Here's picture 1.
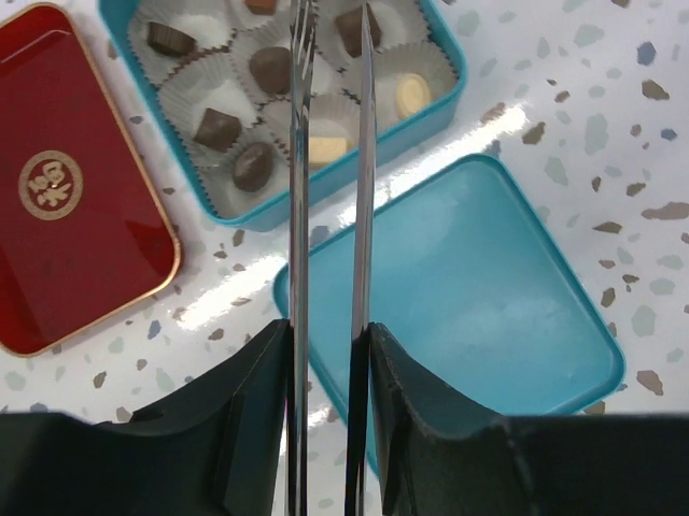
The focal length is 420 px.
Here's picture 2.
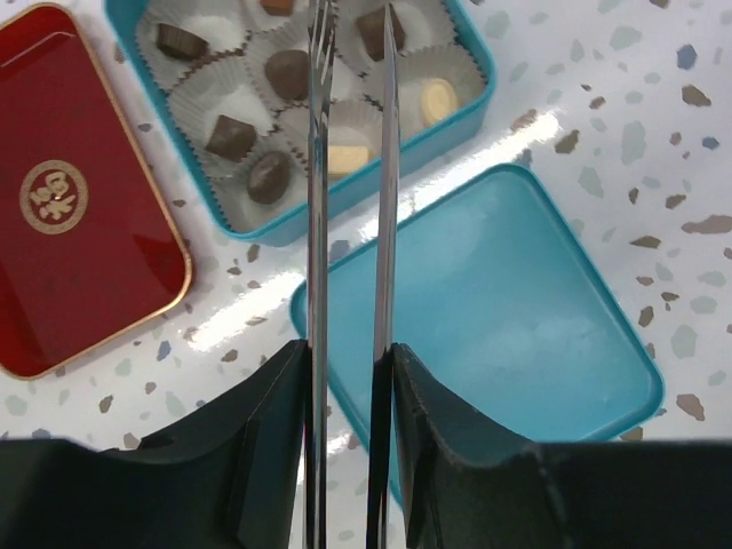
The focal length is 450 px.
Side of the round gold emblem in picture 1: left.
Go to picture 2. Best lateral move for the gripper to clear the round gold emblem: right.
